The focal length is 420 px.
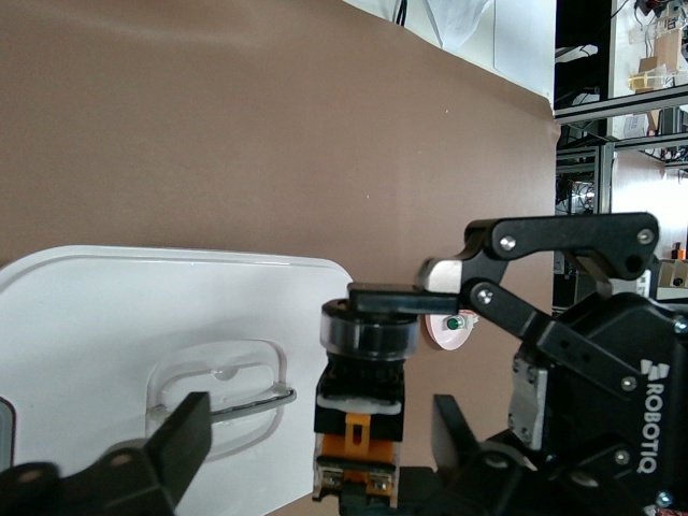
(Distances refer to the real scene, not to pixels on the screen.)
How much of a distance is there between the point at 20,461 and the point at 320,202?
439mm

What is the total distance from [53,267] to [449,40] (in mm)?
809

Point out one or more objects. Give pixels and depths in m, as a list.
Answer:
- switch (362, 431): 0.161 m

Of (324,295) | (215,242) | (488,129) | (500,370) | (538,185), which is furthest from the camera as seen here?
(538,185)

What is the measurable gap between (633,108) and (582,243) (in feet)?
4.165

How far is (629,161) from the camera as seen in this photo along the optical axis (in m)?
1.864

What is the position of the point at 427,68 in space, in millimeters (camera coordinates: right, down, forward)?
(148, -359, 766)

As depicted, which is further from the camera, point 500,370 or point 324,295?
point 500,370

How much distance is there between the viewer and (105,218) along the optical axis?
0.407 metres

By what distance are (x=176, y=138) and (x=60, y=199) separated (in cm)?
13.1

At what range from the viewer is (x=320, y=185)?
0.600 m

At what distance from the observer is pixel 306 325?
1.310 feet

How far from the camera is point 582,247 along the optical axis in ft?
0.590

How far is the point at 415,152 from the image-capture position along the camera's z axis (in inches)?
29.67

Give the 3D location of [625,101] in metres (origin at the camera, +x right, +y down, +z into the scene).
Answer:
(0.784, -0.455, 1.165)

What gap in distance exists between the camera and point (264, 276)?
0.365m

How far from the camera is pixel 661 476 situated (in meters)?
0.157

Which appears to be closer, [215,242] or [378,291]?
[378,291]
